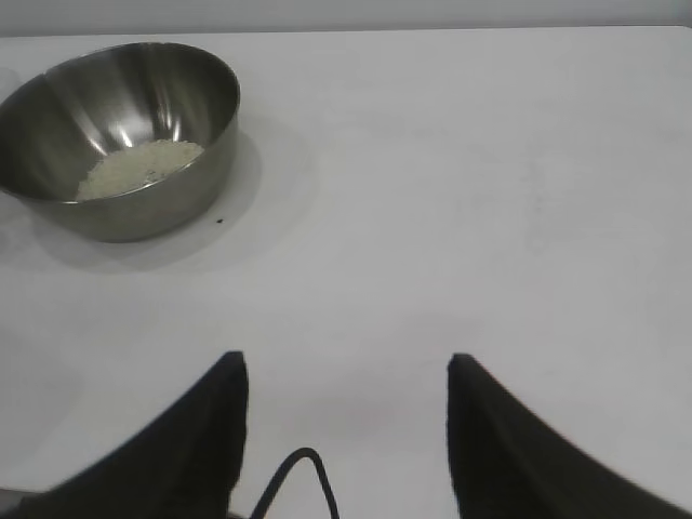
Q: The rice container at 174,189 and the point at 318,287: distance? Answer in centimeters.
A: 11.9 centimeters.
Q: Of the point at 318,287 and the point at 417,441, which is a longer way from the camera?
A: The point at 318,287.
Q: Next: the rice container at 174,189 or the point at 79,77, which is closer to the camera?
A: The rice container at 174,189.
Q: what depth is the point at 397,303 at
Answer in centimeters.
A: 38.1 centimeters.
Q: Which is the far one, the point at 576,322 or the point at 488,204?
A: The point at 488,204.
